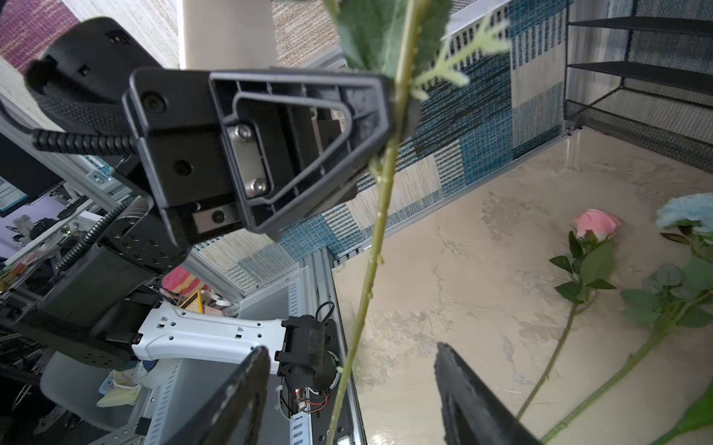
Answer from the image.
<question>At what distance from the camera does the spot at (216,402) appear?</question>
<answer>67 millimetres</answer>
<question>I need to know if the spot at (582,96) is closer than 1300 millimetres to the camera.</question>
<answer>yes</answer>
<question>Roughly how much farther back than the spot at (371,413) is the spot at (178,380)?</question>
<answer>226 millimetres</answer>
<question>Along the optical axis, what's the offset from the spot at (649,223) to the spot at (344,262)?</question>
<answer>252 millimetres</answer>
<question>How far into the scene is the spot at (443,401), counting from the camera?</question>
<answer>89 millimetres</answer>
